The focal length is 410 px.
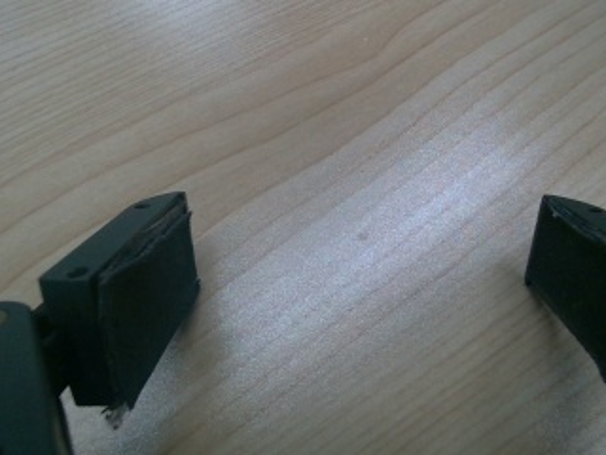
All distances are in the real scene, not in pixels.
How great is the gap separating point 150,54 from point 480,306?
0.125m

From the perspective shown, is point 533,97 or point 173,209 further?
point 533,97

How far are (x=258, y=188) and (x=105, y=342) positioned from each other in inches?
2.37

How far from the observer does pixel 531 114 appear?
0.396ft

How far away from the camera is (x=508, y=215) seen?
0.356 feet

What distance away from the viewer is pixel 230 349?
0.324 feet

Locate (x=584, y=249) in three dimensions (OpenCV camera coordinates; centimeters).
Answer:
(5.3, 0.4, 7.3)

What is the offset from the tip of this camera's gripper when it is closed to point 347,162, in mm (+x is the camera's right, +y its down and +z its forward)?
(-6, -21, 7)

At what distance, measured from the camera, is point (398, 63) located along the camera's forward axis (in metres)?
0.131

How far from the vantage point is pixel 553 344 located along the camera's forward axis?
3.73 inches

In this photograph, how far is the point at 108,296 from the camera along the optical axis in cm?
6.5

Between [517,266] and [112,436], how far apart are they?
10.4 centimetres

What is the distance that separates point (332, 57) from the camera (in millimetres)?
133

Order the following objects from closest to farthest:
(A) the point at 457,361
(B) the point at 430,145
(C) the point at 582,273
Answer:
1. (C) the point at 582,273
2. (A) the point at 457,361
3. (B) the point at 430,145

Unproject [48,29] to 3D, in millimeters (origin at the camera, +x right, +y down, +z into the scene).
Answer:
(-84, -66, 142)

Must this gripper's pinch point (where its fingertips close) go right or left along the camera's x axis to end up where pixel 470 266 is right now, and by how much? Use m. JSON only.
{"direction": "right", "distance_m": 0.025}

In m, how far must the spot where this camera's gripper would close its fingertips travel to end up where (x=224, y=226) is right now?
0.039

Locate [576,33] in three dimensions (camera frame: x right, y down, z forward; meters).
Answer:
(0.094, -0.067, 0.133)

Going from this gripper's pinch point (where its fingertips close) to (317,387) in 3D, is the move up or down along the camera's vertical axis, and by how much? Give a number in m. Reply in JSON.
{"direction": "down", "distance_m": 0.035}

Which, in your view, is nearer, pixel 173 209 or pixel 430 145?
pixel 173 209

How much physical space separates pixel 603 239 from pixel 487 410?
46 millimetres

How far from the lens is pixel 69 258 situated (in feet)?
0.222

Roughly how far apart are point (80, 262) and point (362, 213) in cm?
6.8

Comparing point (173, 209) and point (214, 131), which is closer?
point (173, 209)

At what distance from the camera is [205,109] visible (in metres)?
0.126

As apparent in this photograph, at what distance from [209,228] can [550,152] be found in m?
0.100

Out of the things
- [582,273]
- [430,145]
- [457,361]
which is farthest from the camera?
[430,145]
